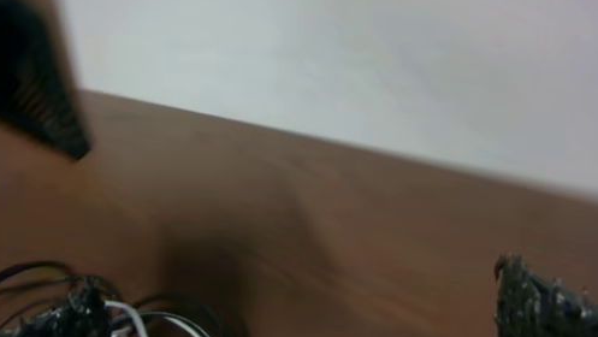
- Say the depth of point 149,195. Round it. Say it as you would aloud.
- Fifty-two centimetres
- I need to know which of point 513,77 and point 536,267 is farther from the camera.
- Point 513,77
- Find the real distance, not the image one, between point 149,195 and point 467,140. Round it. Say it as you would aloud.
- Forty-six centimetres
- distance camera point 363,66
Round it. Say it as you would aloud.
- Sixty-three centimetres
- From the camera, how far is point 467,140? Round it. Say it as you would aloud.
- Fifty-nine centimetres
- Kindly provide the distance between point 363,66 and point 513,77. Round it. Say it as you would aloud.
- Twenty-one centimetres
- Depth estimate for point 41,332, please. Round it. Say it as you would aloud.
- Seven centimetres
